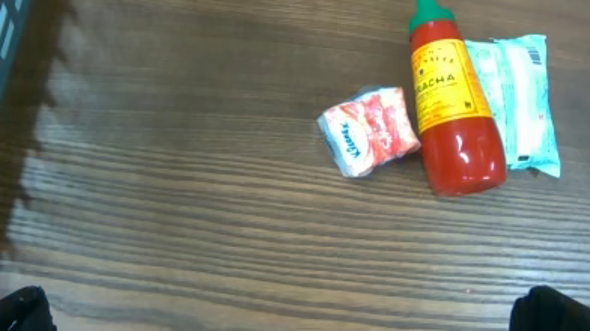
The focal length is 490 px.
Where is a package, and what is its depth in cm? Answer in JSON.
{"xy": [367, 128], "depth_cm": 37.6}
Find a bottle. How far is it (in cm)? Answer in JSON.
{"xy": [464, 158], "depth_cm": 35.9}
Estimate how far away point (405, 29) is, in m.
0.440
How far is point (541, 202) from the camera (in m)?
0.424
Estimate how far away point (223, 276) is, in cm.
36.0
